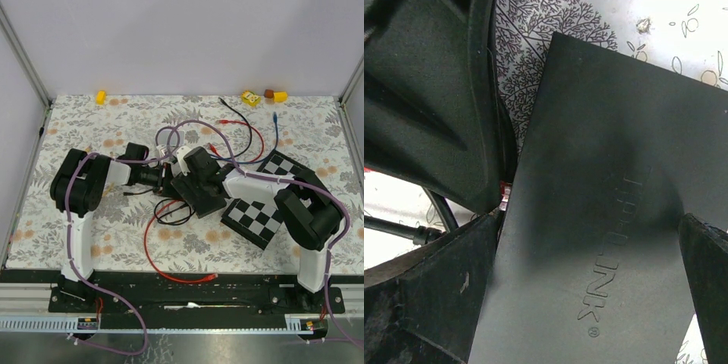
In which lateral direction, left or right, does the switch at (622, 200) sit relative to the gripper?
Right.
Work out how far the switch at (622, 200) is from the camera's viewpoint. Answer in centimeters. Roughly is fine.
About 15 cm.
